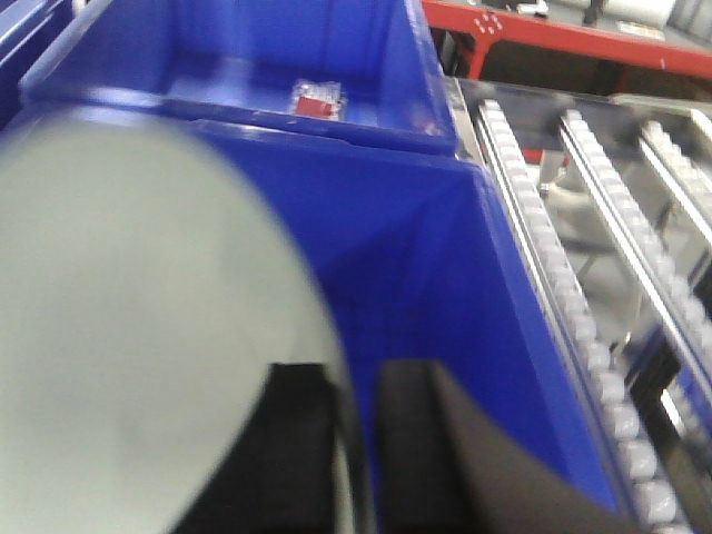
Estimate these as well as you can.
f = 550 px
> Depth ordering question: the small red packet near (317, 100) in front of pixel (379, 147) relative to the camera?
no
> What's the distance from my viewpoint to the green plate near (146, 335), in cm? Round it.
16 centimetres
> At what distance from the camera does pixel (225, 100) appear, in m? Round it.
0.76 metres
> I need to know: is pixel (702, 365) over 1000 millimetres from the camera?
no
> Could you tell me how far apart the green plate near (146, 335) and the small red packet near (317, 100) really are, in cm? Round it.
63 centimetres
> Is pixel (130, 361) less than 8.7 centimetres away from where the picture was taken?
no
